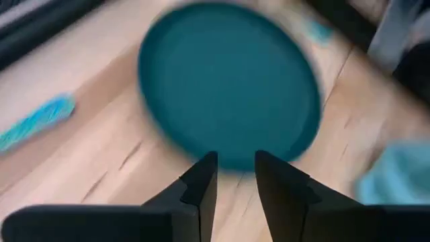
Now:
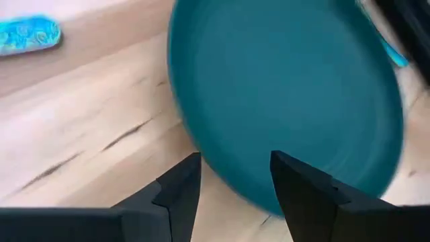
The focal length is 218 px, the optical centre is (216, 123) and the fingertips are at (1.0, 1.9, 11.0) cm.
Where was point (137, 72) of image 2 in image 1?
[126, 112]
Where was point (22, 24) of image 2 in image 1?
[51, 107]
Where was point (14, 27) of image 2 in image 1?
[47, 110]
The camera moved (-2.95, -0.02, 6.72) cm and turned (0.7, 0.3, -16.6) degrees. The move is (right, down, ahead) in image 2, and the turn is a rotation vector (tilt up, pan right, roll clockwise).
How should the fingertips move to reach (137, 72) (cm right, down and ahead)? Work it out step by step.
Same point in image 1: (126, 112)
Lens distortion: small
With the camera's turn undone = (126, 112) rotated by (-0.7, -0.3, 16.6) degrees = (131, 89)
Parallax in y = 89 - 72 = 17 px
Pixels from centre = 89 - 123 = -34 px
Depth = (focal length * move down - pixels from centre * move ahead) / parallax = (218 * (-0.02) - (-34) * 6.72) / 17 = (-4.36 - (-228.48)) / 17 = 224.12 / 17 = 13.2 cm
Right of the camera = (x - centre x) * depth / focal length = (137 - 216) * 13.2 / 218 = -4.8 cm
Down from the camera = (y - centre y) * depth / focal length = (72 - 123) * 13.2 / 218 = -3.1 cm
Offset = (right, down, depth) - fingertips = (-4.8, -3.1, 13.2) - (1.0, 1.9, 11.0) = (-5.8, -5.0, 2.2) cm
Between the fingers? no
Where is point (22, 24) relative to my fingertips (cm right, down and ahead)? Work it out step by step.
Same point in image 1: (51, 107)
Lens distortion: small
With the camera's turn undone = (51, 107) rotated by (-0.7, -0.3, 16.6) degrees = (61, 63)
Parallax in x = 61 - 22 = 39 px
Pixels from centre = 61 - 216 = -155 px
Depth = (focal length * move right - pixels from centre * move ahead) / parallax = (218 * (-2.95) - (-155) * 6.72) / 39 = (-643.1 - (-1041.6)) / 39 = 398.5 / 39 = 10.2 cm
Right of the camera = (x - centre x) * depth / focal length = (22 - 216) * 10.2 / 218 = -9.1 cm
Down from the camera = (y - centre y) * depth / focal length = (24 - 123) * 10.2 / 218 = -4.6 cm
Offset = (right, down, depth) - fingertips = (-9.1, -4.6, 10.2) - (1.0, 1.9, 11.0) = (-10.1, -6.5, -0.8) cm
Between the fingers? no
